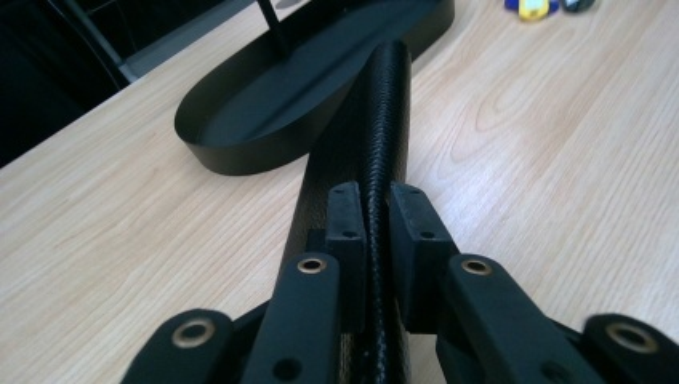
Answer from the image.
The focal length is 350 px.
What's the camera depth reading for the spot at pixel column 564, row 207 in inches? Roughly is fine. Answer in a sentence. The spot at pixel column 564, row 207 sits about 7 inches away.
Given the spot at pixel column 449, row 26 and the spot at pixel column 615, row 80, return the one closer to the camera. Tell me briefly. Closer: the spot at pixel column 615, row 80
how about the spot at pixel column 638, row 239, is it farther than 4.7 inches from the camera Yep.
please estimate depth for the spot at pixel column 538, row 60
I need it in inches. Roughly is fine. Tell me briefly. 10 inches from the camera.
Give the depth of the spot at pixel column 44, row 63 relative to the camera. I need it in inches. Roughly is fine. Tell me briefly. 54 inches.
